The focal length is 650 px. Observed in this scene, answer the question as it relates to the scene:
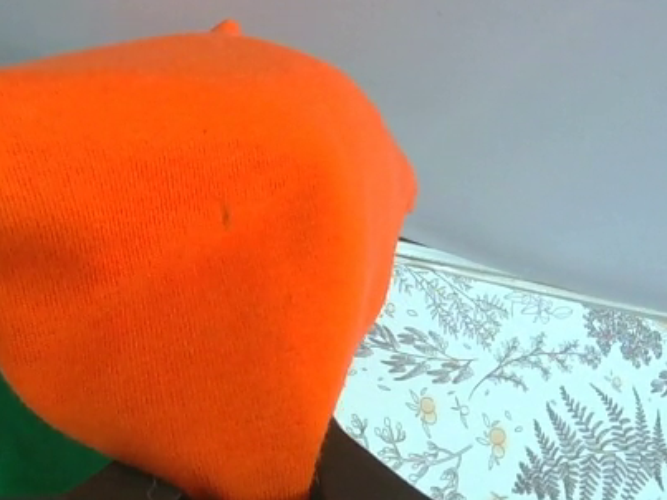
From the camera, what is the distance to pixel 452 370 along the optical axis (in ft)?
1.435

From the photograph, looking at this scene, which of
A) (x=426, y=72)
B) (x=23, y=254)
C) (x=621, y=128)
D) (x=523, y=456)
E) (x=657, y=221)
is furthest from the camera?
(x=523, y=456)

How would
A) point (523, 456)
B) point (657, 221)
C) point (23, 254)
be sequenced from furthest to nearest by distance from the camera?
1. point (523, 456)
2. point (657, 221)
3. point (23, 254)

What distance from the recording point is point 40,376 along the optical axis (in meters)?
0.085

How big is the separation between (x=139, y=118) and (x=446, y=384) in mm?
375

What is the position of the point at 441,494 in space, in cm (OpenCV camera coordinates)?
(6.7, 15.3, 40.5)

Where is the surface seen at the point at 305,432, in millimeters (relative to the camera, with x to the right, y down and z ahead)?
(-4, 26, 92)

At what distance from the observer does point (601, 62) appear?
29.0cm

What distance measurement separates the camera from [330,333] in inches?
3.67

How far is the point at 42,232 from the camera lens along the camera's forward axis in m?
0.081

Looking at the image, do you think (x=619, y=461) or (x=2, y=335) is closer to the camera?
(x=2, y=335)

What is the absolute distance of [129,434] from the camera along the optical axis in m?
0.089

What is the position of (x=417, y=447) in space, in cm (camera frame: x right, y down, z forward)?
(5.3, 12.5, 40.7)

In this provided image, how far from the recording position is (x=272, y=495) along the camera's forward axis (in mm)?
88

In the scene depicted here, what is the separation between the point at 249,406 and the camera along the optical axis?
9.0 centimetres

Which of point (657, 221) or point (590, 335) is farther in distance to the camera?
point (590, 335)

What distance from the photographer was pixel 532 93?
0.308m

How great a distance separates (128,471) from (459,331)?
0.384 m

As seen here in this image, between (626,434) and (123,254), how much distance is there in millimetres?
492

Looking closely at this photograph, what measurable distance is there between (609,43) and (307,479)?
0.836 ft

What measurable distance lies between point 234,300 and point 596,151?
30.0 centimetres

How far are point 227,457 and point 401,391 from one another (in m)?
0.336

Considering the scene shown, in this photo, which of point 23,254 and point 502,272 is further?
point 502,272
